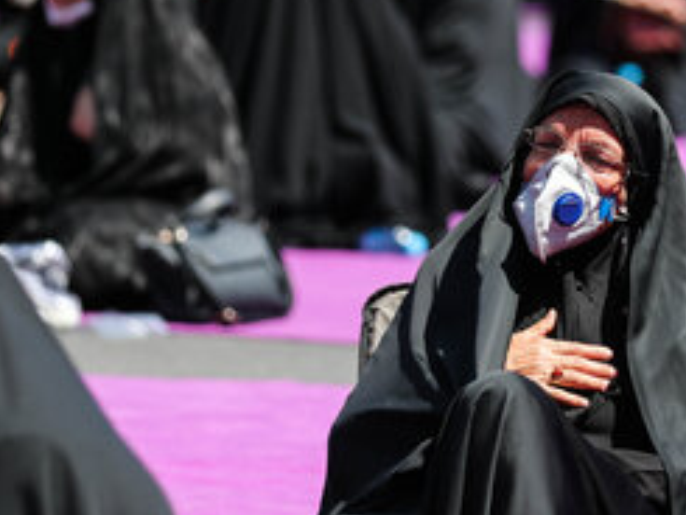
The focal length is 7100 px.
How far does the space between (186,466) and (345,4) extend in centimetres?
662

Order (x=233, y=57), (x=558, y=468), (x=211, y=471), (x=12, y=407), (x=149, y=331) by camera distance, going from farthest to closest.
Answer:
(x=233, y=57) → (x=149, y=331) → (x=211, y=471) → (x=558, y=468) → (x=12, y=407)

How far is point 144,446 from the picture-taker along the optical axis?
15.1 m

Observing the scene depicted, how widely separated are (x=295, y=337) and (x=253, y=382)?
1.30m

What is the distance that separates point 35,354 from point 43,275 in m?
9.82

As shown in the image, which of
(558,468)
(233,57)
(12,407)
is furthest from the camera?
(233,57)

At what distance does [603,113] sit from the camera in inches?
441

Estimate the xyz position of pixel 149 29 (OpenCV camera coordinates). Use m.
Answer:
(-0.49, -0.58, 18.03)

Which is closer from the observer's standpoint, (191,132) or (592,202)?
(592,202)

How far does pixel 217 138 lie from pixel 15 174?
0.64 m

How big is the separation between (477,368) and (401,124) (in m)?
10.3

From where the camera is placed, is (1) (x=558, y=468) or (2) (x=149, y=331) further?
(2) (x=149, y=331)

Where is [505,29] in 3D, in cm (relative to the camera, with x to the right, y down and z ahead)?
(53, -75, 2320)

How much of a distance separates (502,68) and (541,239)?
12.0 m

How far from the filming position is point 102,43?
58.8ft

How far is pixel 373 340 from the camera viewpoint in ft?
38.5

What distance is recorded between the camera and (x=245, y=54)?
21.2 metres

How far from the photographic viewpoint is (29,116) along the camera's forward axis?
18.2 metres

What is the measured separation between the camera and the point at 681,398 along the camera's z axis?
11.0 m

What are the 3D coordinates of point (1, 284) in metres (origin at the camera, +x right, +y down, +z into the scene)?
(-0.39, 0.03, 8.13)

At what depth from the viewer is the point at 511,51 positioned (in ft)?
76.3

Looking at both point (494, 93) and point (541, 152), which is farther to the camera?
point (494, 93)

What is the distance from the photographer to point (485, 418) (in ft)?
32.9
